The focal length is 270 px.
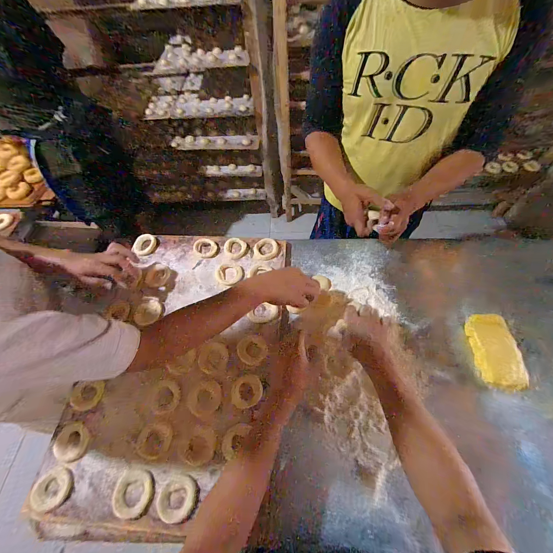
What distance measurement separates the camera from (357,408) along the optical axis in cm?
53.6

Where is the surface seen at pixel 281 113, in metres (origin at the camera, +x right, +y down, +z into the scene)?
(0.029, -0.832, 1.338)

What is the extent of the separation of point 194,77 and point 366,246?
58.98 inches

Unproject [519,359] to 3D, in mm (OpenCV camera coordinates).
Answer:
(507, 172, 546)

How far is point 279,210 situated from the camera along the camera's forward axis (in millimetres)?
1926

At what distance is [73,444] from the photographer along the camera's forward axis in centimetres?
52.0

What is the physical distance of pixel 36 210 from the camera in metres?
1.198

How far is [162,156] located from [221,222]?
0.532 m

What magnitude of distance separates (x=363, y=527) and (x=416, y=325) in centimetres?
39.2

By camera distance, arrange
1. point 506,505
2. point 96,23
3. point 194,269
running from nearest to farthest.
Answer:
point 506,505
point 194,269
point 96,23

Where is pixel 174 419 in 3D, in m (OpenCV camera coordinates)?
(-0.199, 0.278, 0.529)

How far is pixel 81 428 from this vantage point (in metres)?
0.531

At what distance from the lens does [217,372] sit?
1.869ft

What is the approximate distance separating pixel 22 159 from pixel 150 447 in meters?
1.374

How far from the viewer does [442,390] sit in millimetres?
546

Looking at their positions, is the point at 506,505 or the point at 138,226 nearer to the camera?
the point at 506,505

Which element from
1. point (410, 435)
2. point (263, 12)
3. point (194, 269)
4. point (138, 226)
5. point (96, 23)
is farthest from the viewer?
point (138, 226)

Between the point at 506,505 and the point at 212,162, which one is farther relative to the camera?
the point at 212,162

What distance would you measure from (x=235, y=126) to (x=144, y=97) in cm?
46.6

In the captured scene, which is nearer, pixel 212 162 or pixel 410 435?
pixel 410 435

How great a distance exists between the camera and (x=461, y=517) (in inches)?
13.58

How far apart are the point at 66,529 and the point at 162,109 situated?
1.588 m

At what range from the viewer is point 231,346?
599 millimetres
